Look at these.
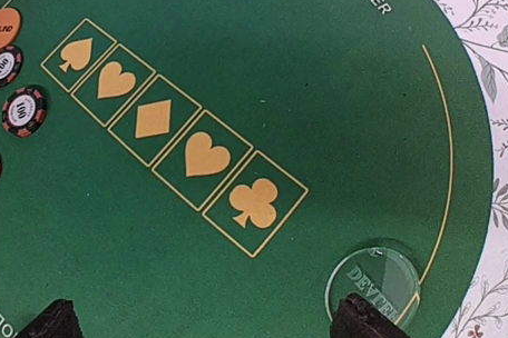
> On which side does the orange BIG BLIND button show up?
Left
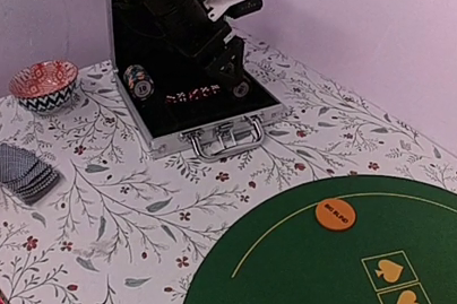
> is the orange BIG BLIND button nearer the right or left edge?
Right
